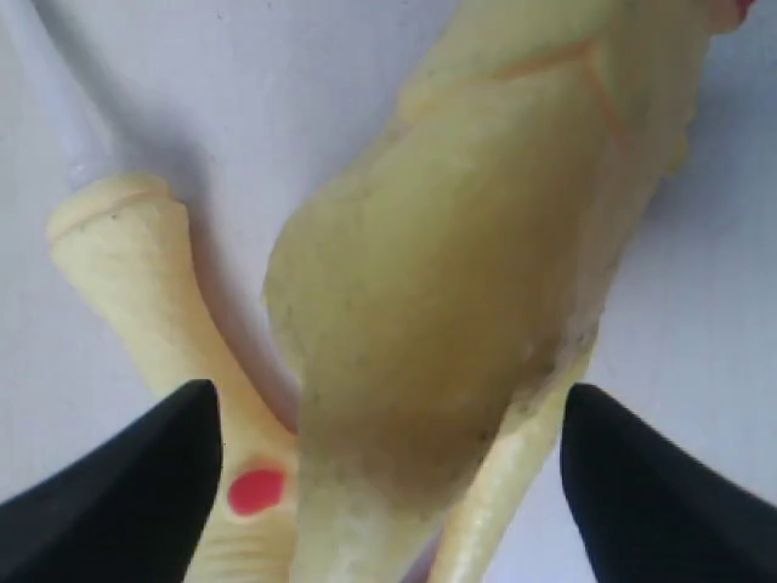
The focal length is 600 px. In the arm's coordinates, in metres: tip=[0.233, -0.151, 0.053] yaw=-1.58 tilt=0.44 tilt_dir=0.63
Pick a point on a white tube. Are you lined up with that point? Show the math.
White tube: pixel (50, 78)
Spot straight below the gripper: (395, 423)
Error right in the image ≈ -0.140 m
Error up in the image ≈ 0.096 m
Image right, in the arm's axes = (cos(yaw), sin(yaw)) = (cos(-1.58), sin(-1.58)) = (-0.009, -1.000)
Image up, in the arm's axes = (-sin(yaw), cos(yaw)) = (1.000, -0.009)
Move = error right × image right + error up × image up = -0.140 × (-0.009, -1.000) + 0.096 × (1.000, -0.009) = (0.097, 0.139) m
New position = tip + move = (0.233, -0.151) + (0.097, 0.139) = (0.330, -0.012) m
Length of the move = √(0.097² + 0.139²) = 0.169 m
Lined up (within 0.02 m)? 0.169 ≥ 0.02, so no
